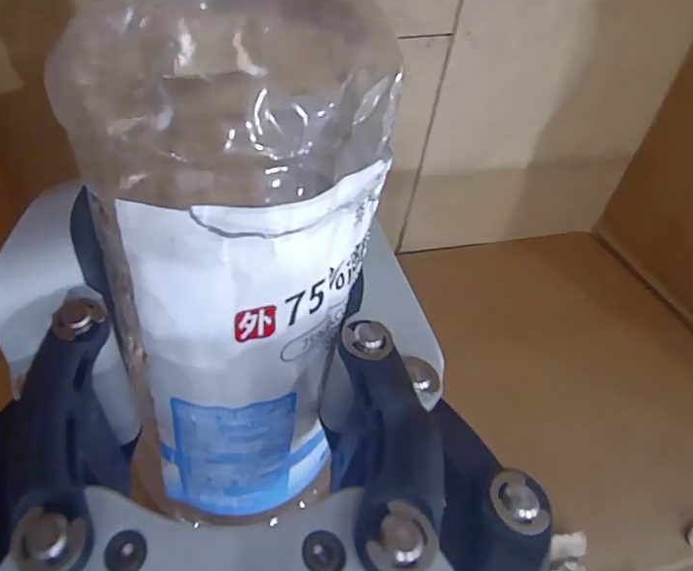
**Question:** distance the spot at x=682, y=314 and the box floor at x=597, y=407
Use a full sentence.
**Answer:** A string stretched from the spot at x=682, y=314 to the box floor at x=597, y=407 would measure 6.5 cm.

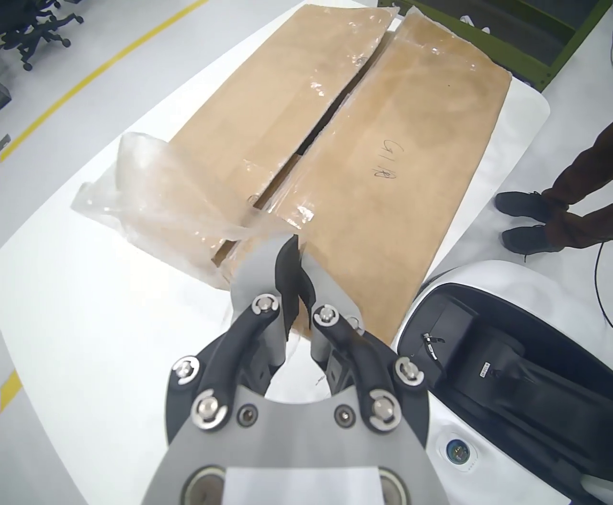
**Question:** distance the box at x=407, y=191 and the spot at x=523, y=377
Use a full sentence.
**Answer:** A string stretched from the box at x=407, y=191 to the spot at x=523, y=377 would measure 70.6 cm.

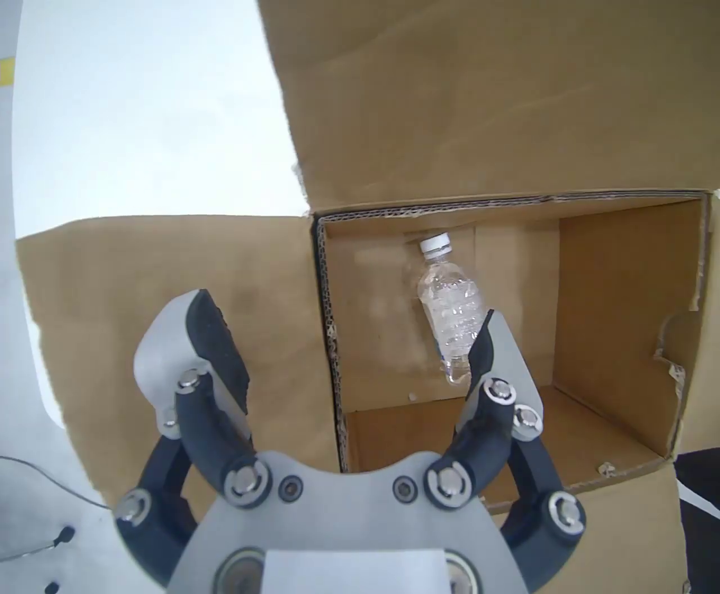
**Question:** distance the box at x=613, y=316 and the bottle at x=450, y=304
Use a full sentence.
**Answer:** A string stretched from the box at x=613, y=316 to the bottle at x=450, y=304 would measure 16.6 cm.

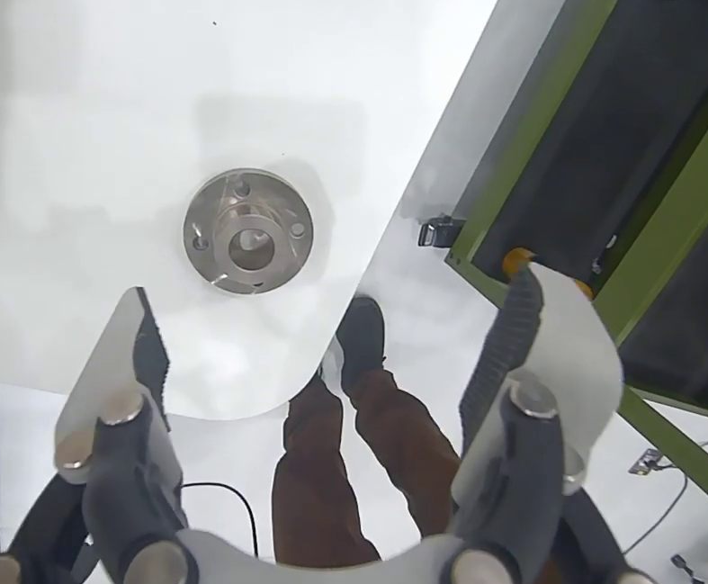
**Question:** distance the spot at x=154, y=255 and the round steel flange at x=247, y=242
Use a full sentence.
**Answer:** A string stretched from the spot at x=154, y=255 to the round steel flange at x=247, y=242 would measure 4.5 cm.

